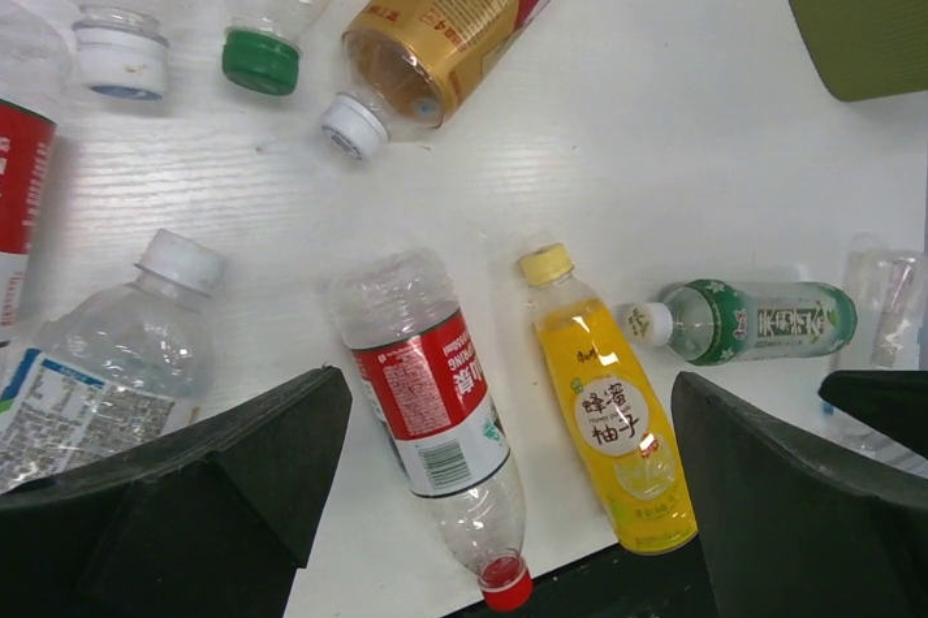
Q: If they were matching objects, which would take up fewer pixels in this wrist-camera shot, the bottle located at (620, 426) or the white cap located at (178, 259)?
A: the bottle
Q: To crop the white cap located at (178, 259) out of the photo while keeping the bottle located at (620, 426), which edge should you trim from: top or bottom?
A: top
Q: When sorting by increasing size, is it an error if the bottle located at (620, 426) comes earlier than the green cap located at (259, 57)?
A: yes
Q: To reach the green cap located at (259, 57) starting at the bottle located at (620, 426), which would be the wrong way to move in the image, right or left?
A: right
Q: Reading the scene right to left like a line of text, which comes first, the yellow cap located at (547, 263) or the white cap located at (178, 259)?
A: the yellow cap
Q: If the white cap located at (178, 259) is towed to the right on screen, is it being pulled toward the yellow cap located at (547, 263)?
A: yes
